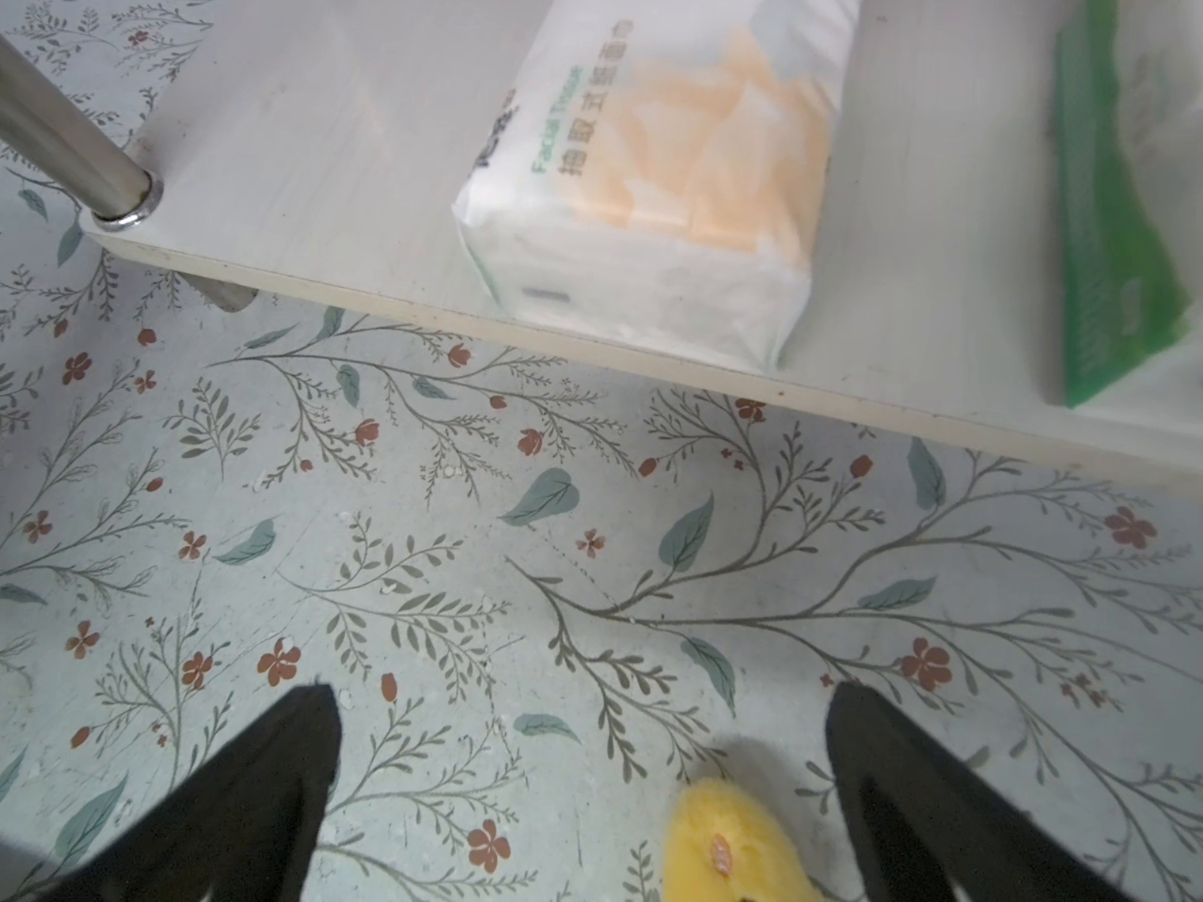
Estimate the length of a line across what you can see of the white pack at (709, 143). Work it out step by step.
True size ≈ 8.1 cm
Opposite edges: (503, 106), (826, 164)
Size in pixels = √((826 - 503)² + (164 - 106)²) = 328 px
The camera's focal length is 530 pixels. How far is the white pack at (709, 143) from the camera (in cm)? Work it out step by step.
Distance = focal length × true size / size in pixels = 530 × 8.1 / 328 = 13.1 cm
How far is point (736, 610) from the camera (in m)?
0.202
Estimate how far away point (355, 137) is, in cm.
22.5
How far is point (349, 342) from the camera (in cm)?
26.9
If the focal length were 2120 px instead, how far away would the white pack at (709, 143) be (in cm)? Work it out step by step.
Distance = focal length × true size / size in pixels = 2120 × 8.1 / 328 = 52.4 cm
